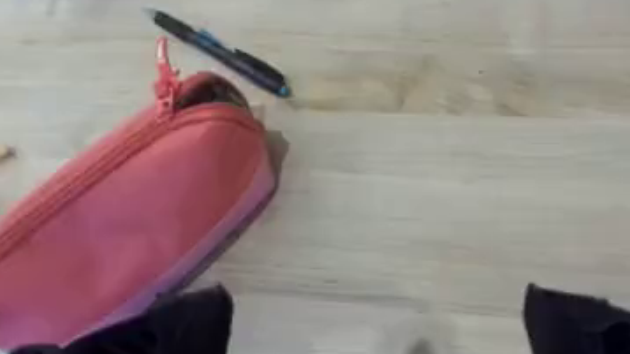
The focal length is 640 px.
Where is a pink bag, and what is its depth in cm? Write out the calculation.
Position in the image: (122, 228)
Opposite edges: (55, 174), (179, 284)
Size in the image = √((179 - 55)² + (284 - 174)²) = 166 px
Real size ≈ 10.2 cm
Distance from the camera = focal length · real size / size in the image = 640 · 10.2 / 166 = 39.3 cm
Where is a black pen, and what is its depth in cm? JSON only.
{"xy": [234, 59], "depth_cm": 47.9}
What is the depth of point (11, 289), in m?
0.38
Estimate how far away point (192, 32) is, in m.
0.49
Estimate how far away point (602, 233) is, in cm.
40.6
